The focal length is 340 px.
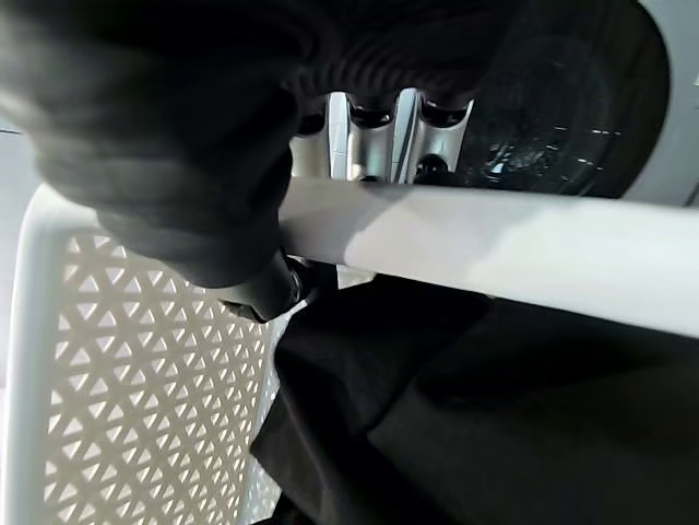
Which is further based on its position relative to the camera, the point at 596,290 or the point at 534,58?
the point at 534,58

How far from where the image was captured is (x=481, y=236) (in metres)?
0.08

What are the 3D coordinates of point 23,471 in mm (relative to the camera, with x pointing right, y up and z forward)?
(-108, -67, 119)

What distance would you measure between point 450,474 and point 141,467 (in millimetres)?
160

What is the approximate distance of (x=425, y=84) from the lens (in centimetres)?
8.1

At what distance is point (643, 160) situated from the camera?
1.744 ft

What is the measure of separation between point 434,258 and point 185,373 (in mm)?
150

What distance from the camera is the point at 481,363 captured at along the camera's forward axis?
0.09 m

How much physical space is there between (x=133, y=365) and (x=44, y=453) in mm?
41

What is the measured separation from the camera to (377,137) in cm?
11.8

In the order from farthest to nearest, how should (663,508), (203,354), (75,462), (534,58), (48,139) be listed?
(534,58) → (203,354) → (75,462) → (663,508) → (48,139)

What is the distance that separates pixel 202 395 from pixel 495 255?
0.18 m

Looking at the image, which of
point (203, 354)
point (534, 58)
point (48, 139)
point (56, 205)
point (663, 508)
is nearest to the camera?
point (48, 139)

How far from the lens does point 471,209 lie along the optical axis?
3.19 inches

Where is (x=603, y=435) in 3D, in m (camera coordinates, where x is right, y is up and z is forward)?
(0.060, -0.035, 0.077)

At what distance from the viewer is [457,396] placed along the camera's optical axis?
89 millimetres

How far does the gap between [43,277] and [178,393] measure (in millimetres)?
95

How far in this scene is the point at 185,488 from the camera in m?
0.20

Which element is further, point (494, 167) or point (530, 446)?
point (494, 167)

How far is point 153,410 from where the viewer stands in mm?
170

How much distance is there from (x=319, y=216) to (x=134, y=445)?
0.15 metres

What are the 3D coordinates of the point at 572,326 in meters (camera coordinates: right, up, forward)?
(0.061, -0.012, 0.088)

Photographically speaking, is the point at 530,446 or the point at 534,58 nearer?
the point at 530,446
